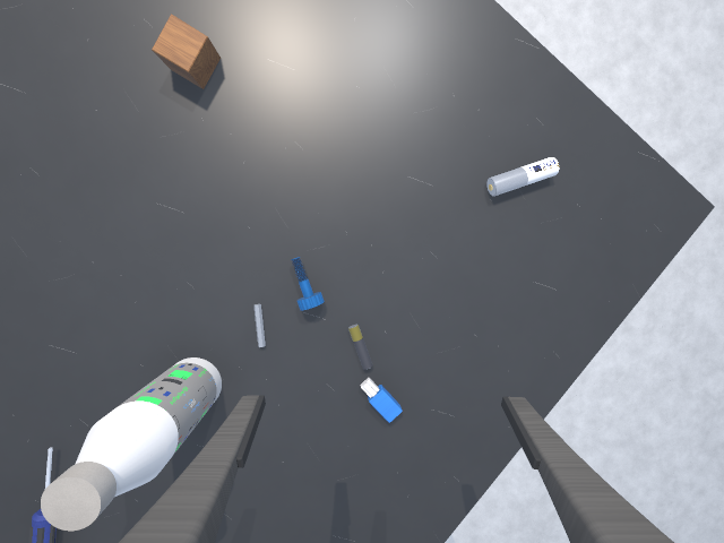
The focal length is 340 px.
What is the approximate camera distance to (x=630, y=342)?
131.8 centimetres

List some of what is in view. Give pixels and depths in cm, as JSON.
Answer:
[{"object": "bottle", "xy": [132, 444], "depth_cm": 21.1}, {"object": "plug", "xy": [381, 399], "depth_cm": 33.5}, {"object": "screwdriver", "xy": [40, 525], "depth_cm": 31.7}, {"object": "battery", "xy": [360, 346], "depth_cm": 33.3}, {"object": "cube", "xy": [187, 51], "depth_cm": 28.1}, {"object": "bolt", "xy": [306, 287], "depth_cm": 31.9}]

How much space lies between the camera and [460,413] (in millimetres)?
357

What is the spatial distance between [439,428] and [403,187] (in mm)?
250

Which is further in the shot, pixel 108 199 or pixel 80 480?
pixel 108 199

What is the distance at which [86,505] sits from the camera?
181 mm

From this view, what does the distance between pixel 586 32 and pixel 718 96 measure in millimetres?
564

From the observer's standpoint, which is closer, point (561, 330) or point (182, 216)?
point (182, 216)

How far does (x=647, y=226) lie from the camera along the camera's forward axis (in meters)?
0.356

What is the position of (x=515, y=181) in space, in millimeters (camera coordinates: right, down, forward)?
(145, -85, 324)

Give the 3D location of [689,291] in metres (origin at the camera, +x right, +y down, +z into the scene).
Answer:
(1.261, 0.076, 1.319)

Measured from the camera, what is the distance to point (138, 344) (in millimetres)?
328

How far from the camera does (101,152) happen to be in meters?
0.312

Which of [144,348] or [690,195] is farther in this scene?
[690,195]

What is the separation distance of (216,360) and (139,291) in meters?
0.097

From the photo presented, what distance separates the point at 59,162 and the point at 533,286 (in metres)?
0.467

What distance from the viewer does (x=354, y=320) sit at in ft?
1.121

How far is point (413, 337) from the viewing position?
347 millimetres
